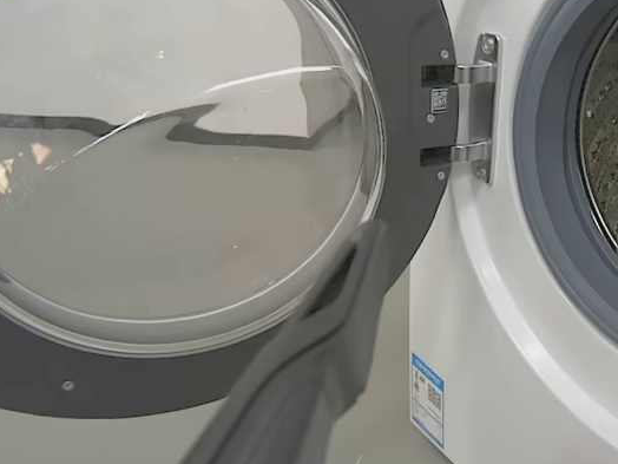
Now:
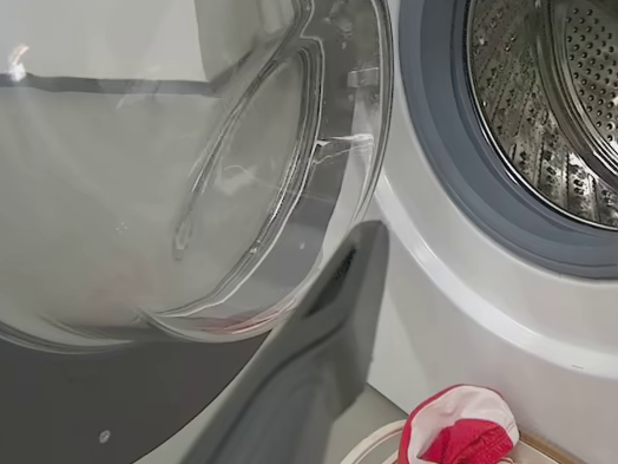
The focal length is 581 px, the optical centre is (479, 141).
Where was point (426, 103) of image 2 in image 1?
[539, 181]
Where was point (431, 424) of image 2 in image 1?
out of view
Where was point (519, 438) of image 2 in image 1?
out of view
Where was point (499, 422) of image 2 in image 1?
out of view
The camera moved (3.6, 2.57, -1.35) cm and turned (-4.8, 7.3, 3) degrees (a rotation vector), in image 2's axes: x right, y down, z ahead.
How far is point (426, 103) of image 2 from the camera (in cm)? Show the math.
In image 1: (539, 181)
Lens distortion: small
Without the rotation = (539, 181) rotated by (4.8, -7.3, -3) degrees = (465, 131)
Shift in x = 465 - 426 = 39 px
Pixels from centre = 465 - 479 = -14 px
Depth = (focal length × move right - pixels from centre × move ahead) / shift = (581 × 3.6 - (-14) × (-1.35)) / 39 = (2091.6 - 18.9) / 39 = 2072.7 / 39 = 53.1 cm
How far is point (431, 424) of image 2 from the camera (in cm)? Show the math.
In image 1: out of view, so can't triangulate
Depth ≈ 49.4 cm
